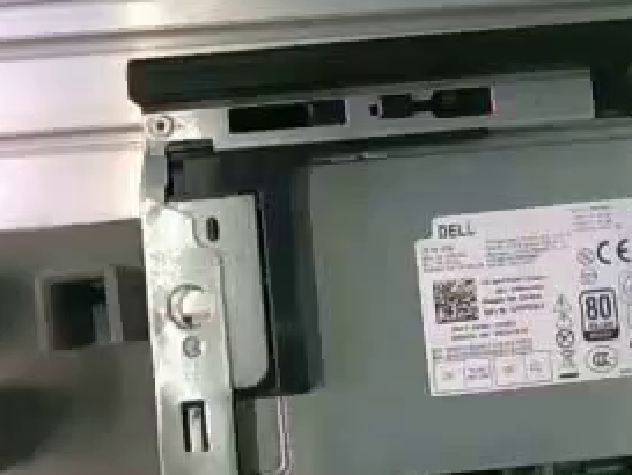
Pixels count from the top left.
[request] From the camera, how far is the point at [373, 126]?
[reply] 0.211m
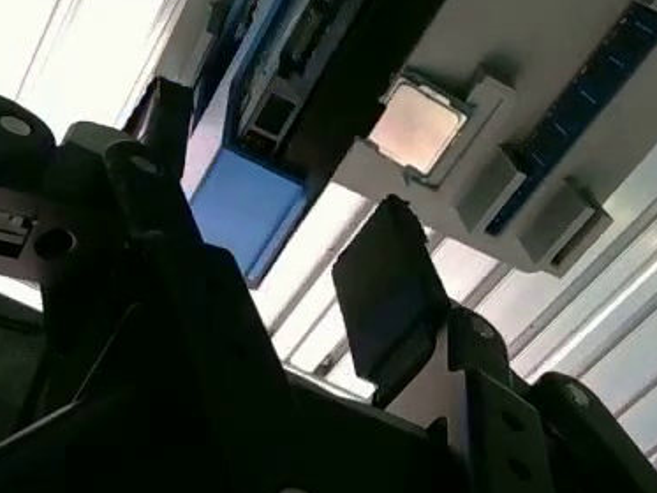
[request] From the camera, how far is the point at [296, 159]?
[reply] 0.148m
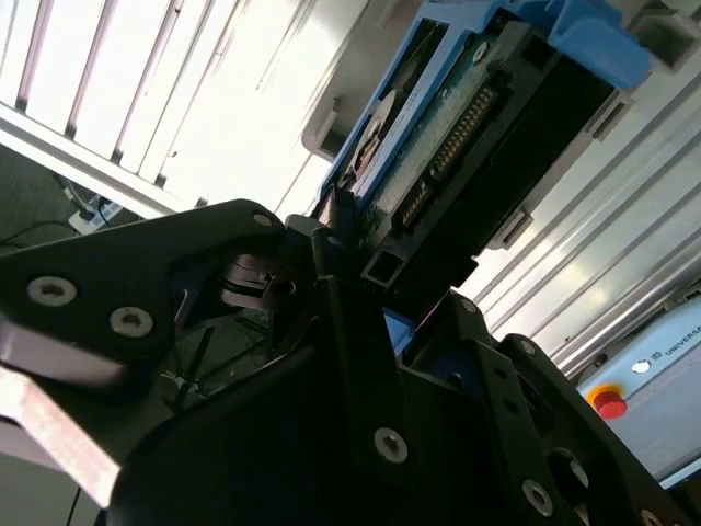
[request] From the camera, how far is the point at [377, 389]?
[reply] 0.074m
